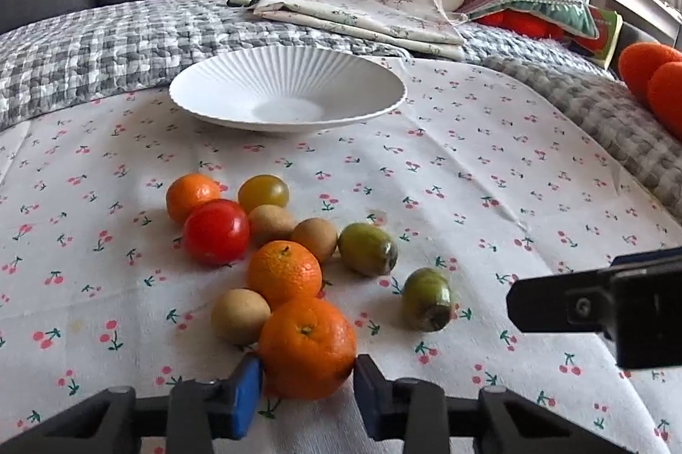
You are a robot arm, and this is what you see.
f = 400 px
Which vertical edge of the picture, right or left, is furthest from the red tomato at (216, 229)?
right
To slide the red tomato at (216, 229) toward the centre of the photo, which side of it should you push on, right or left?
left
